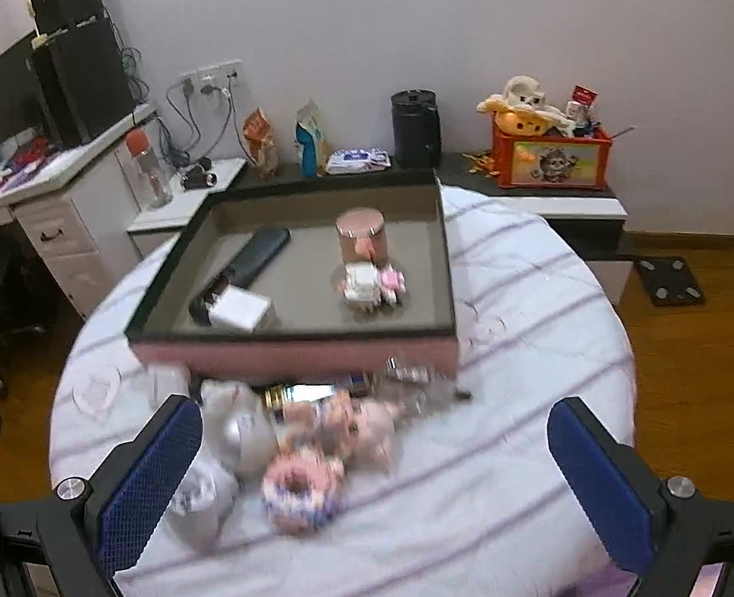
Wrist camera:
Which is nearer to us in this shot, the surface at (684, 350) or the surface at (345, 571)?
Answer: surface at (345, 571)
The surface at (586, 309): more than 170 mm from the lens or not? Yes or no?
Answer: Yes.
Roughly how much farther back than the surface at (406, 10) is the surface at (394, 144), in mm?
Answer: 302
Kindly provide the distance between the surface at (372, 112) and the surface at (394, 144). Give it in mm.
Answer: 127
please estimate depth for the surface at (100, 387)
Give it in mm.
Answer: 341
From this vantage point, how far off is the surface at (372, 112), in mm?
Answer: 1199
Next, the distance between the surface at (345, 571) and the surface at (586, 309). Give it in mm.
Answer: 291
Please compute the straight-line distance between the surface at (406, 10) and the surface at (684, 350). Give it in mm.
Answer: 1343
